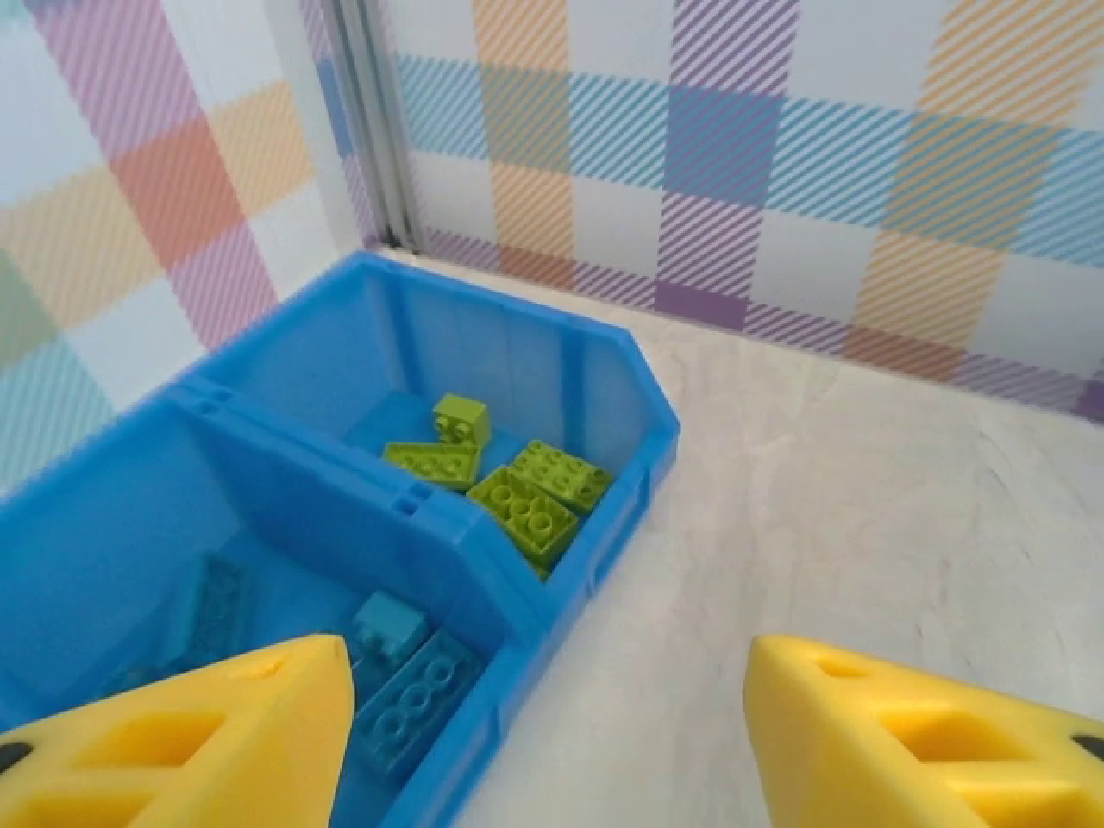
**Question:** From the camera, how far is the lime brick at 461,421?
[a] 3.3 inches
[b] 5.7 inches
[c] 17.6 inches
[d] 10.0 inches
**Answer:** [c] 17.6 inches

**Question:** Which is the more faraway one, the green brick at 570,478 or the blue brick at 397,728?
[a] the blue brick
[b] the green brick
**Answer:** [b] the green brick

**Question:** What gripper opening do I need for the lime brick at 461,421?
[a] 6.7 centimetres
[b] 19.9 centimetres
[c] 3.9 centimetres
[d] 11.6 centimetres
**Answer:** [c] 3.9 centimetres

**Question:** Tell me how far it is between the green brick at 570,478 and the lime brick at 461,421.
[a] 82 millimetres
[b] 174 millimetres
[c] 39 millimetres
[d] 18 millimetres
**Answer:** [a] 82 millimetres

